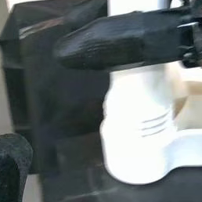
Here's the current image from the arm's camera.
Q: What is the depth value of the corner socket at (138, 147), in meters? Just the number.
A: 0.226
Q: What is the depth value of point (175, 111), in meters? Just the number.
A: 0.261
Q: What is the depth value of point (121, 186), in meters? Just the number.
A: 0.241
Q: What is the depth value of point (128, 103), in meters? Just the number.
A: 0.214
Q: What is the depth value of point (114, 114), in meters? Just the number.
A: 0.225
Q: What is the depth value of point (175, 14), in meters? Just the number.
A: 0.169
